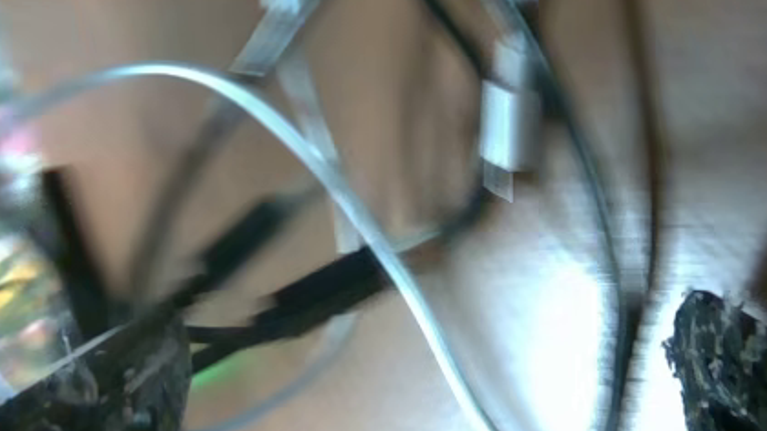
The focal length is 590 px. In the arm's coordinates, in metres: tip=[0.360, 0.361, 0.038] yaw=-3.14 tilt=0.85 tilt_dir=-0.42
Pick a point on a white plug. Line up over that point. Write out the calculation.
White plug: pixel (508, 125)
Where the gripper would land: (569, 296)
Offset right in the picture ≈ -0.016 m
Offset up in the picture ≈ 0.036 m
Picture right, in the arm's axes = (cos(yaw), sin(yaw)) = (cos(-3.14), sin(-3.14)) = (-1.000, -0.002)
Picture up, in the arm's axes = (-sin(yaw), cos(yaw)) = (0.002, -1.000)
Move = offset right × picture right + offset up × picture up = -0.016 × (-1.000, -0.002) + 0.036 × (0.002, -1.000) = (0.016, -0.036) m
New position = tip + move = (0.360, 0.361) + (0.016, -0.036) = (0.376, 0.325) m
Distance to move = √(0.016² + (-0.036)²) = 0.039 m
Lined up before moving (within 0.02 m)? 0.039 ≥ 0.02, so no
